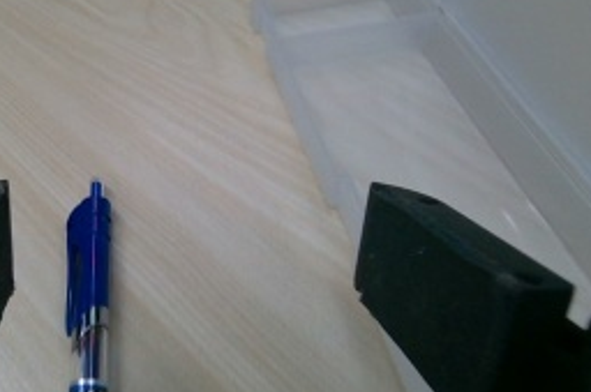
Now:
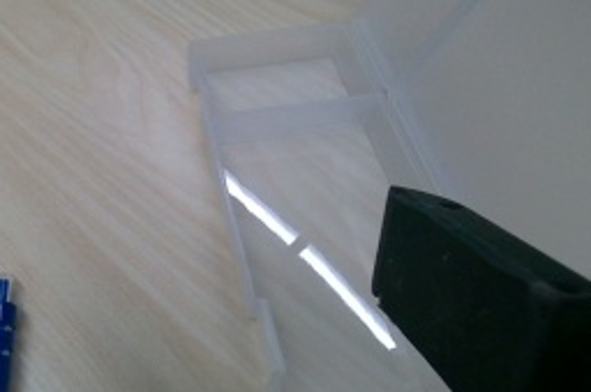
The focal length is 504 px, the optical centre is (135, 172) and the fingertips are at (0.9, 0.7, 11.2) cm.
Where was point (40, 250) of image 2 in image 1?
[126, 162]
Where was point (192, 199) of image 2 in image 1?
[265, 116]
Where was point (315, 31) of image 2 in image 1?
out of view
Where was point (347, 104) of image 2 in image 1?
[405, 25]
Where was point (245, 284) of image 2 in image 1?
[325, 174]
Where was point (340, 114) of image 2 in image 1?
[395, 37]
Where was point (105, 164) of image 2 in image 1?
[179, 94]
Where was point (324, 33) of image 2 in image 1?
out of view
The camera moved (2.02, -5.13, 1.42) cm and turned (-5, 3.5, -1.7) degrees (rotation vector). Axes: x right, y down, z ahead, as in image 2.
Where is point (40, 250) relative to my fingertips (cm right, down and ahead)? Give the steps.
In image 1: (126, 162)
Lens distortion: small
With the camera's turn undone = (126, 162) rotated by (5, -3.5, 1.7) degrees = (96, 117)
Parallax in y = 117 - 250 = -133 px
Pixels from centre = 117 - 172 = -55 px
Depth = (focal length · move down - pixels from centre · move ahead) / parallax = (504 · (-5.13) - (-55) · 1.42) / (-133) = (-2585.52 - (-78.1)) / (-133) = -2507.42 / (-133) = 18.9 cm
Right of the camera = (x - centre x) · depth / focal length = (40 - 135) · 18.9 / 504 = -3.6 cm
Down from the camera = (y - centre y) · depth / focal length = (250 - 172) · 18.9 / 504 = 2.9 cm
From the fingertips = (right, down, depth) - fingertips = (-3.6, 2.9, 18.9) - (0.9, 0.7, 11.2) = (-4.5, 2.2, 7.7) cm
If I closed now, would that point be between the fingertips? no
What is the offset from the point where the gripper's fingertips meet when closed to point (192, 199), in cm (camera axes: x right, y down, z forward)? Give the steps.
In image 1: (265, 116)
Lens distortion: small
With the camera's turn undone = (265, 116) rotated by (5, -3.5, 1.7) degrees = (236, 75)
Parallax in y = 75 - 199 = -124 px
Pixels from centre = 75 - 172 = -97 px
Depth = (focal length · move down - pixels from centre · move ahead) / parallax = (504 · (-5.13) - (-97) · 1.42) / (-124) = (-2585.52 - (-137.74)) / (-124) = -2447.78 / (-124) = 19.7 cm
Right of the camera = (x - centre x) · depth / focal length = (192 - 135) · 19.7 / 504 = 2.2 cm
Down from the camera = (y - centre y) · depth / focal length = (199 - 172) · 19.7 / 504 = 1.1 cm
From the fingertips = (right, down, depth) - fingertips = (2.2, 1.1, 19.7) - (0.9, 0.7, 11.2) = (1.3, 0.4, 8.5) cm
If I closed now, would that point be between the fingertips? no
